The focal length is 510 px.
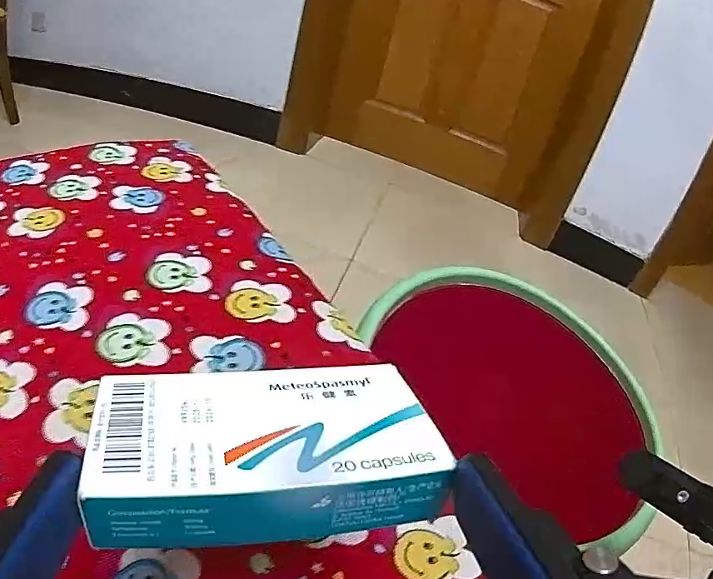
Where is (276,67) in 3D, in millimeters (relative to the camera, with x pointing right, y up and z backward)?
(-240, 732, -1564)

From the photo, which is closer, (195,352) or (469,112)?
(195,352)

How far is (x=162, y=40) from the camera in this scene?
5.149ft

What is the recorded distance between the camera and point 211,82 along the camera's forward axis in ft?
5.36

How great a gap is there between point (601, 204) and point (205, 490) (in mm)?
1691

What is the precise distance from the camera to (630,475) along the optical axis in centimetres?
19.6

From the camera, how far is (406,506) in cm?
11.5

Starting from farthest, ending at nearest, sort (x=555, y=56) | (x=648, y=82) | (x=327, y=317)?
(x=555, y=56) > (x=648, y=82) > (x=327, y=317)

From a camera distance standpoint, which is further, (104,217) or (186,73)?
(186,73)

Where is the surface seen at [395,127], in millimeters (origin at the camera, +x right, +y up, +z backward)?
(150, 580, -1778)

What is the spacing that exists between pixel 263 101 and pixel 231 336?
5.109ft

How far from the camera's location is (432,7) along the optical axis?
150.9 cm

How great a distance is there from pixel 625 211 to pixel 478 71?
2.186 ft

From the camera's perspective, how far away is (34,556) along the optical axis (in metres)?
0.07

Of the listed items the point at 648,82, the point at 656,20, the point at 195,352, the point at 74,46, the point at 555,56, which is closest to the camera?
the point at 195,352

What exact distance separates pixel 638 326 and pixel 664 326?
0.499 ft

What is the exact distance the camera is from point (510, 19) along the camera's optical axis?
146.7 centimetres

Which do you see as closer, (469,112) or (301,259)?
(301,259)

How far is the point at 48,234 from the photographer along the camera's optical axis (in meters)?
0.28

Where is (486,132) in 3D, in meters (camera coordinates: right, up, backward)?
(0.471, 0.549, -1.717)

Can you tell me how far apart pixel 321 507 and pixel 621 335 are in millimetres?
1554

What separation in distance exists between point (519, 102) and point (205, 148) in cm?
107.3

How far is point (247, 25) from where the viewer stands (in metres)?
1.49
